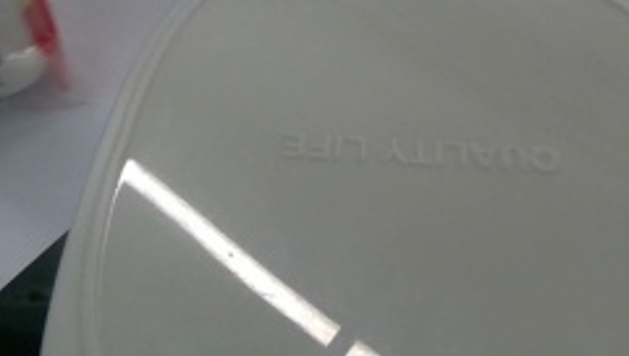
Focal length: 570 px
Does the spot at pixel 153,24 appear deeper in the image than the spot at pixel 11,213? yes
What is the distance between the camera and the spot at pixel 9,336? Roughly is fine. 8 cm
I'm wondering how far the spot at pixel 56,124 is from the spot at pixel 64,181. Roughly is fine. 4 cm
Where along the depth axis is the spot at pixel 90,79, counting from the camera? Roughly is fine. 30 cm
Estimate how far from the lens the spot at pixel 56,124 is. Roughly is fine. 28 cm
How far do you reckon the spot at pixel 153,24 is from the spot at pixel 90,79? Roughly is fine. 5 cm
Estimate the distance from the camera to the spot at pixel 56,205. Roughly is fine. 25 cm
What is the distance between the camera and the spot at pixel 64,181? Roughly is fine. 26 cm
